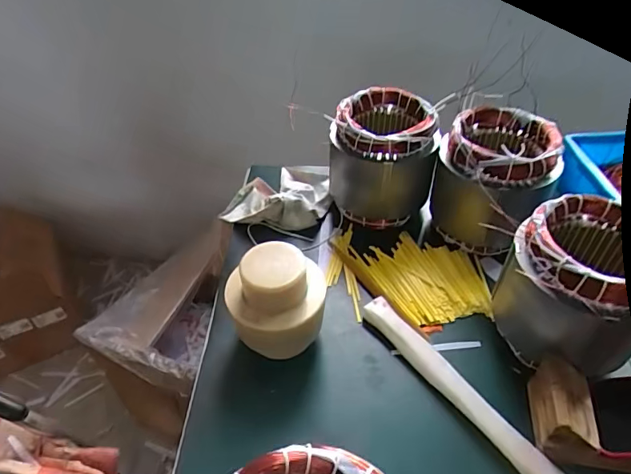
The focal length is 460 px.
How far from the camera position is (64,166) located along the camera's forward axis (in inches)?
55.69

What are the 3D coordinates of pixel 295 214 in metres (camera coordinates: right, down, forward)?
(-0.031, -0.034, 0.725)

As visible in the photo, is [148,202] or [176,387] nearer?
[176,387]

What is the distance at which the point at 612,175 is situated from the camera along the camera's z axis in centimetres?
73.0

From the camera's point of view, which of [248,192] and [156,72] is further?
[156,72]

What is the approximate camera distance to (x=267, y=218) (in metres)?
0.716

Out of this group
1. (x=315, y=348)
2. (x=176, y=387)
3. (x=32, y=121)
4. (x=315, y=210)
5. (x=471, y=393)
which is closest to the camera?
(x=471, y=393)

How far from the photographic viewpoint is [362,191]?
69.9 cm

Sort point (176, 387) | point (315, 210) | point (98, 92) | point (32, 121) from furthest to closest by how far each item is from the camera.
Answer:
point (32, 121) → point (98, 92) → point (176, 387) → point (315, 210)

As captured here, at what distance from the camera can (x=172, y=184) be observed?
1342mm

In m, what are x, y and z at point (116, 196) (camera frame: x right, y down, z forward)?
(-0.626, -0.127, 1.463)

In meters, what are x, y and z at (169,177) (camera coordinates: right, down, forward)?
(-0.417, -0.170, 1.327)

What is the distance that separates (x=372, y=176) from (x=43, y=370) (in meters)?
1.186

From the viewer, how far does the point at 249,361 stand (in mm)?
566

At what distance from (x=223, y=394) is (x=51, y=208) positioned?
121.0 cm

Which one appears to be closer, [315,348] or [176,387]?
[315,348]

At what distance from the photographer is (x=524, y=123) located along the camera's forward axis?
659mm

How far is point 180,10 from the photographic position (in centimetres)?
60.0

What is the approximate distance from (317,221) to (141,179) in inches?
33.12

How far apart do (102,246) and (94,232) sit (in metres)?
0.063

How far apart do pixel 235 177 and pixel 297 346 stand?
0.801 m

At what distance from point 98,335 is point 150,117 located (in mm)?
500

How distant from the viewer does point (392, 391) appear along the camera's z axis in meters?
0.524
